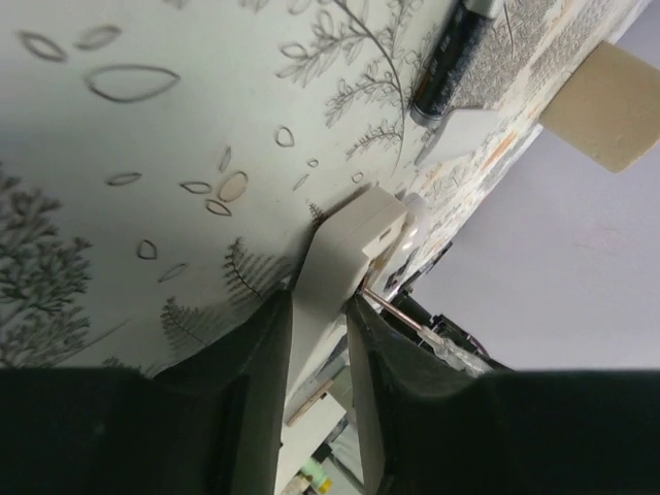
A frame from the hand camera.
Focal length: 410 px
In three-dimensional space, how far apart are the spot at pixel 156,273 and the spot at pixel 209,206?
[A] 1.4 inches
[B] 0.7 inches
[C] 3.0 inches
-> B
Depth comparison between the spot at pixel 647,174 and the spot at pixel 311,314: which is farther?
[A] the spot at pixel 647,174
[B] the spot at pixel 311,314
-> A
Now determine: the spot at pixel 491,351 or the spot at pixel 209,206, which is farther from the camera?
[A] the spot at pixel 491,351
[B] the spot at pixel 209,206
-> A
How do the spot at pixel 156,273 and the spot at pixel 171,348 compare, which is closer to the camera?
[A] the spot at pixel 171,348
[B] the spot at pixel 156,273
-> B
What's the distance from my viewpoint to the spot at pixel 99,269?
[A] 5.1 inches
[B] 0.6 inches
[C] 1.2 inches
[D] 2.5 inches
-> D
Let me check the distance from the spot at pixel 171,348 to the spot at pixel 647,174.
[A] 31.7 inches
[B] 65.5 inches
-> A
